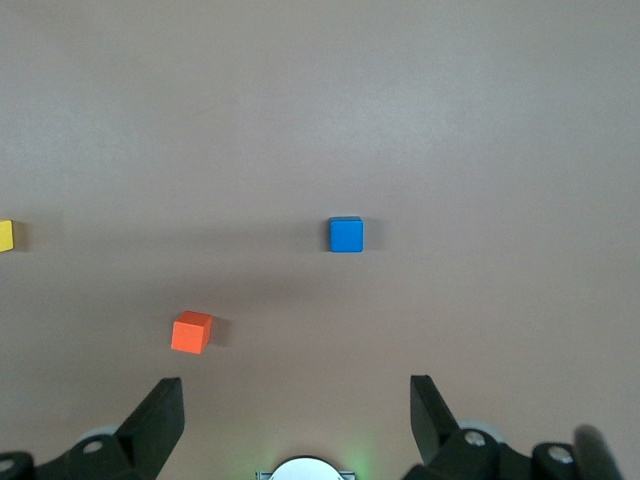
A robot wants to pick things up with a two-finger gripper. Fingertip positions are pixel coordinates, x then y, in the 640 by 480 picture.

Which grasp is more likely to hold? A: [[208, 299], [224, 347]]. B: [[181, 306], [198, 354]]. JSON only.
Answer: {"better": "B", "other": "slips"}

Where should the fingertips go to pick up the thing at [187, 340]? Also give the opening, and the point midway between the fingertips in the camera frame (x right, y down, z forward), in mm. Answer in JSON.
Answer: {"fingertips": [[171, 321], [216, 339]], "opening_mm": 81, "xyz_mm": [-218, 151, 654]}

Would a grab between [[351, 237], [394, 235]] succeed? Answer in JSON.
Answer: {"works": false, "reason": "finger_hits_object"}

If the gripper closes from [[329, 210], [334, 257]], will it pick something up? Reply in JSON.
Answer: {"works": true}

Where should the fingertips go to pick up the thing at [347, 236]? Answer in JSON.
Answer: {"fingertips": [[324, 233], [367, 233]]}

